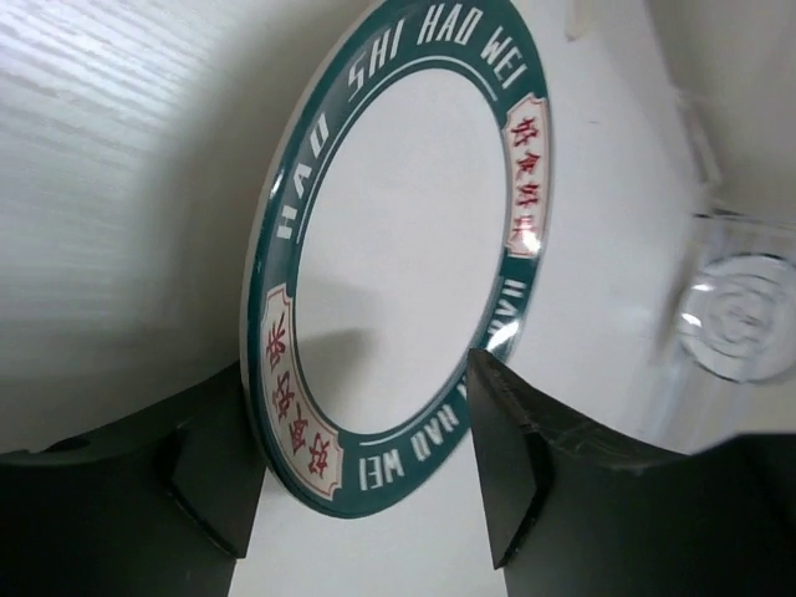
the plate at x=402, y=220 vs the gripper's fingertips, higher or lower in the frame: higher
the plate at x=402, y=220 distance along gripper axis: 1.9 inches
